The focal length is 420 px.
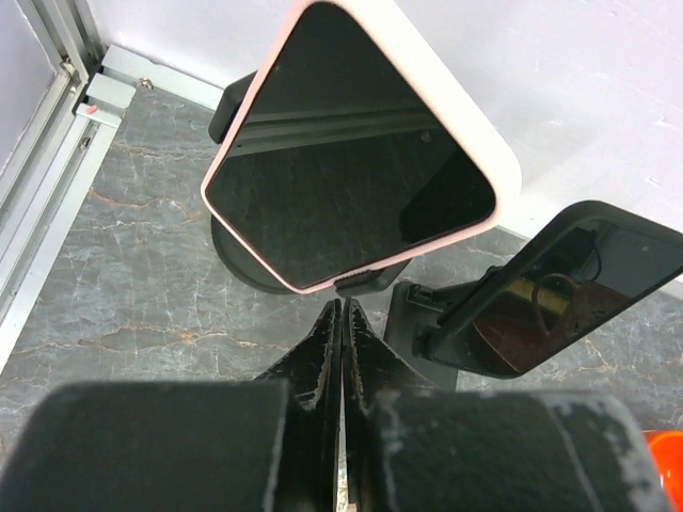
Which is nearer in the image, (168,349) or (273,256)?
(273,256)

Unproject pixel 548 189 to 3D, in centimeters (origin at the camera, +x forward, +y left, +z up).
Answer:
(39.0, -18.8, 6.4)

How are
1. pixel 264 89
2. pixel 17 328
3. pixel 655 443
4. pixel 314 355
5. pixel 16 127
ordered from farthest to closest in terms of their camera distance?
pixel 655 443
pixel 16 127
pixel 17 328
pixel 264 89
pixel 314 355

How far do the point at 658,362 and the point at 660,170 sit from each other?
231mm

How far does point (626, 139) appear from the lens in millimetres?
305

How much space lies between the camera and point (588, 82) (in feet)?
0.875

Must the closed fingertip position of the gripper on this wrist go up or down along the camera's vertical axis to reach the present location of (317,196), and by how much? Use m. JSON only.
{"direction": "up", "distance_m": 0.041}

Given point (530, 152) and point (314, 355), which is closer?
point (314, 355)

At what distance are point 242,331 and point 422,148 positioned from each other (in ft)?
0.799

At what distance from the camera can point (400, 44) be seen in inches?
3.75

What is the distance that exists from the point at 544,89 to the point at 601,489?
30.6cm

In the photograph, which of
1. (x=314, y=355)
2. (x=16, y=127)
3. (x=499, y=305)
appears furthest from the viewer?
(x=16, y=127)

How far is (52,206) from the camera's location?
0.971 feet

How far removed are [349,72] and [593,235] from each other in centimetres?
14.8

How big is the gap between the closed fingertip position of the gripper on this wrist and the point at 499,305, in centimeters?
12.6

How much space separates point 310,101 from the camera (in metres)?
0.122

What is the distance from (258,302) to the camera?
0.324 metres

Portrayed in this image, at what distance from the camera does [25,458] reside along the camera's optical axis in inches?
1.26

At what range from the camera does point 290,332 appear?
1.073 feet

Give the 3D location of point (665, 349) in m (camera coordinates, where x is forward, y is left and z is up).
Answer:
(0.448, -0.344, -0.100)

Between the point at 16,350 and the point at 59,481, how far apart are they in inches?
12.27

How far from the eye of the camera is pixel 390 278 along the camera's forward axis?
16.7 centimetres

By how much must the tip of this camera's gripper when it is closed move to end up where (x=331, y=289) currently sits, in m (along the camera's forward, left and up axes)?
(0.196, 0.012, -0.008)

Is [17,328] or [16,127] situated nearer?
[17,328]

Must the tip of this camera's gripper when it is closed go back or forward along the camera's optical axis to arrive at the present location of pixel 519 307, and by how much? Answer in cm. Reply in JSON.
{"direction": "forward", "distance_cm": 8.8}

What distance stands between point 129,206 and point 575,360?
0.422m

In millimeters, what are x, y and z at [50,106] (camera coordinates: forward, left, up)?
(330, 237, 121)
